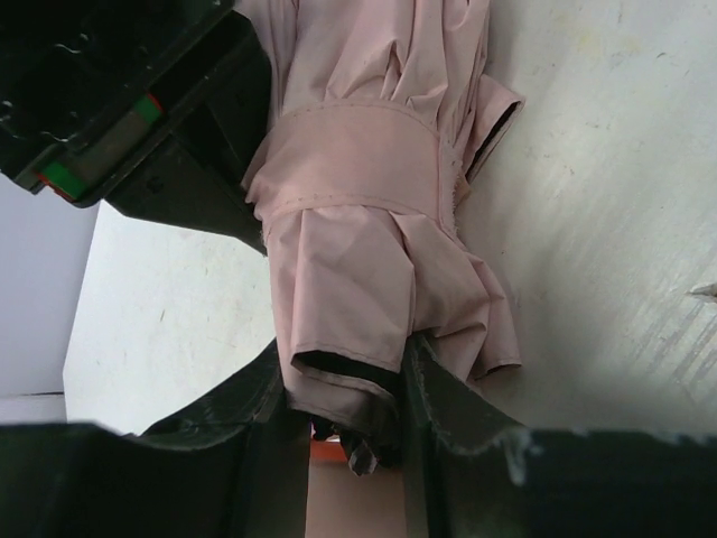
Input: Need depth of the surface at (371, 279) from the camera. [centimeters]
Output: I'd estimate 10.9 cm.
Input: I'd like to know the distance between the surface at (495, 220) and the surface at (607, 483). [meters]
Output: Around 0.123 m.
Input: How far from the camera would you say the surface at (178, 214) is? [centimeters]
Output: It's roughly 13.5 cm from the lens.
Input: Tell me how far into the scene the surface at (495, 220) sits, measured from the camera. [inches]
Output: 5.8 in.
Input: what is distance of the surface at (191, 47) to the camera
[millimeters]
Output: I'd say 107 mm.
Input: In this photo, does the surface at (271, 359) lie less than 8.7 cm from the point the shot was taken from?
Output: Nope.
